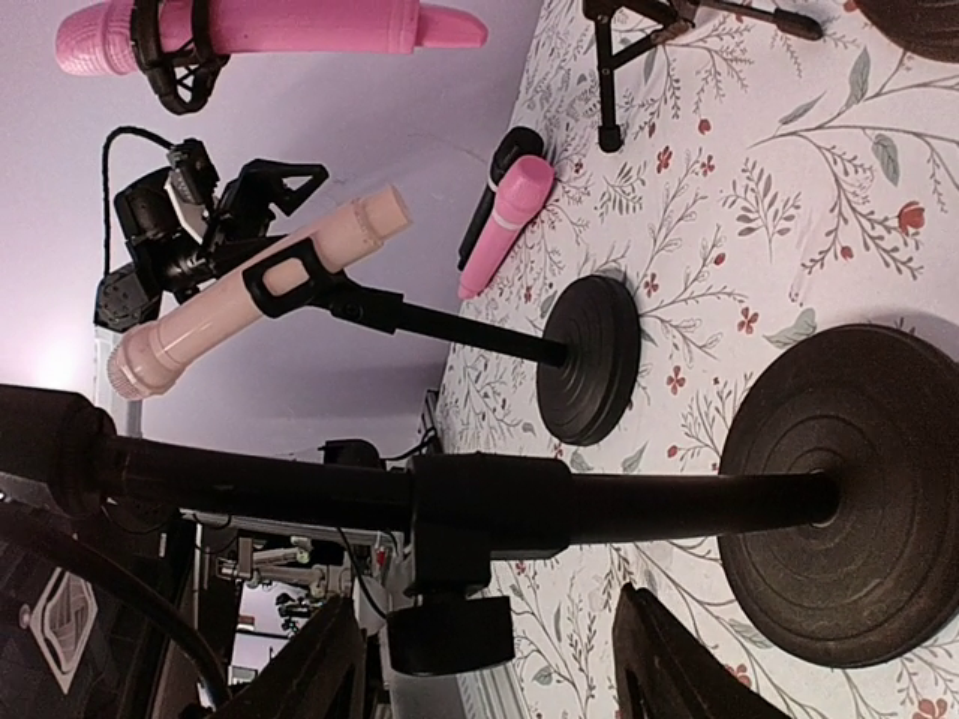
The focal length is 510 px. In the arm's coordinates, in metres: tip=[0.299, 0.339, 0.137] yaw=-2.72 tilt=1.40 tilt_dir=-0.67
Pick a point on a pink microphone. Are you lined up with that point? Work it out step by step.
Pink microphone: at (525, 186)
Going straight down, the gripper lands at: (822, 587)
Gap right in the image ≈ -0.128 m
Gap up in the image ≈ 0.357 m
Image right, in the arm's axes = (cos(yaw), sin(yaw)) = (cos(-2.72), sin(-2.72)) = (-0.912, -0.409)
Image up, in the arm's axes = (-sin(yaw), cos(yaw)) = (0.409, -0.912)
Move = gap right × image right + gap up × image up = -0.128 × (-0.912, -0.409) + 0.357 × (0.409, -0.912) = (0.263, -0.273) m
Target = tip + move = (0.299, 0.339) + (0.263, -0.273) = (0.562, 0.066) m
Length of the move = √(0.263² + (-0.273)²) = 0.379 m
Lined up (within 0.02 m)? 0.379 ≥ 0.02, so no
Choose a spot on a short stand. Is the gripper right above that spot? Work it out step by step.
Short stand: at (800, 26)
Going straight down, the gripper lands at: (822, 587)
Gap right in the image ≈ 0.106 m, ignoring height (the point only appears left of the landing spot because of the viewpoint)
Gap up in the image ≈ 0.194 m
Image right, in the arm's axes = (cos(yaw), sin(yaw)) = (cos(-2.72), sin(-2.72)) = (-0.912, -0.409)
Image up, in the arm's axes = (-sin(yaw), cos(yaw)) = (0.409, -0.912)
Move = gap right × image right + gap up × image up = 0.106 × (-0.912, -0.409) + 0.194 × (0.409, -0.912) = (-0.017, -0.220) m
Target = tip + move = (0.299, 0.339) + (-0.017, -0.220) = (0.282, 0.119) m
Length of the move = √((-0.017)² + (-0.220)²) = 0.221 m
Lined up (within 0.02 m)? 0.221 ≥ 0.02, so no
